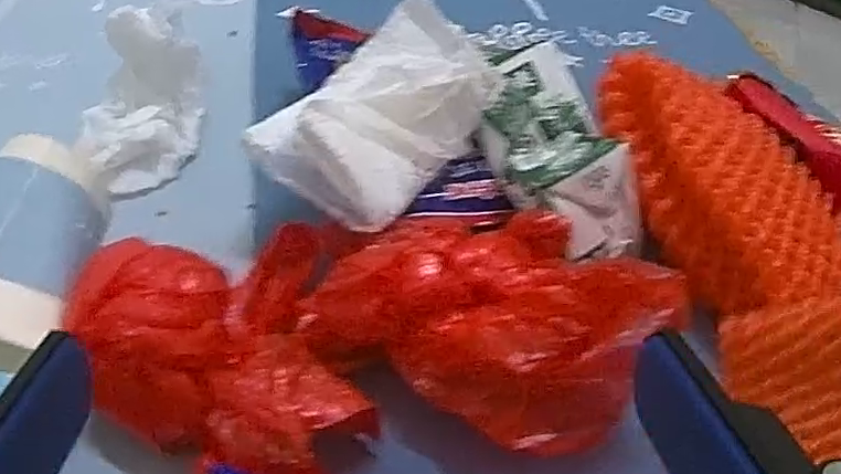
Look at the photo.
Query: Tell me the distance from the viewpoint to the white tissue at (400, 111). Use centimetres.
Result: Approximately 25.6 cm.
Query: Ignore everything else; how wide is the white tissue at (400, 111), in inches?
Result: Approximately 2.2 in.
